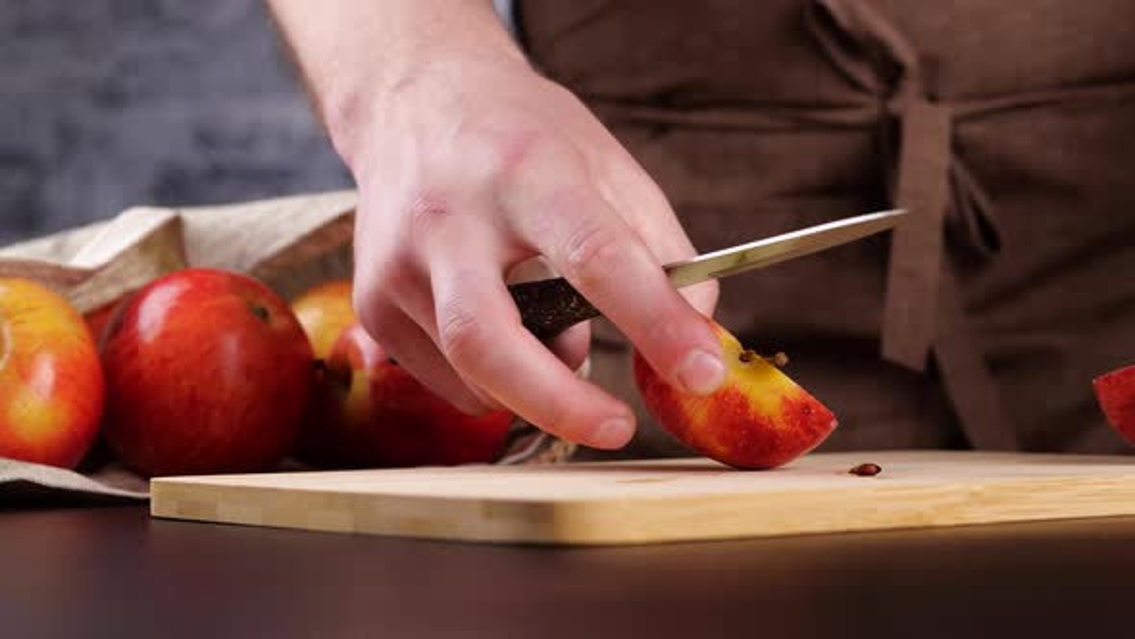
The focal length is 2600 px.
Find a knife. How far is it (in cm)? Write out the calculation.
Location: (762, 253)
Edges: (520, 314), (905, 214)
Size in the image = sqrt((905 - 520)^2 + (314 - 214)^2) = 398 px
Actual size: about 14.2 cm
Depth = focal length * actual size / size in the image = 2600 * 14.2 / 398 = 92.8 cm
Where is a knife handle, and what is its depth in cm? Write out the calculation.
Location: (551, 306)
Edges: (512, 297), (599, 314)
Size in the image = sqrt((599 - 512)^2 + (314 - 297)^2) = 89 px
Actual size: about 3.2 cm
Depth = focal length * actual size / size in the image = 2600 * 3.2 / 89 = 93.5 cm
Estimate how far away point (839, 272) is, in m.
1.284
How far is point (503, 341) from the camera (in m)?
0.881
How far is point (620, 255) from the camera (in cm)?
86.5
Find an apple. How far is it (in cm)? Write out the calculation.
Location: (389, 416)
Edges: (314, 397), (503, 447)
Size in the image = sqrt((503 - 314)^2 + (447 - 397)^2) = 196 px
Actual size: about 8.2 cm
Depth = focal length * actual size / size in the image = 2600 * 8.2 / 196 = 108.8 cm
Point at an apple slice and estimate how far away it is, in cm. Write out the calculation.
Location: (739, 410)
Edges: (639, 389), (832, 430)
Size in the image = sqrt((832 - 639)^2 + (430 - 389)^2) = 197 px
Actual size: about 7.1 cm
Depth = focal length * actual size / size in the image = 2600 * 7.1 / 197 = 93.7 cm
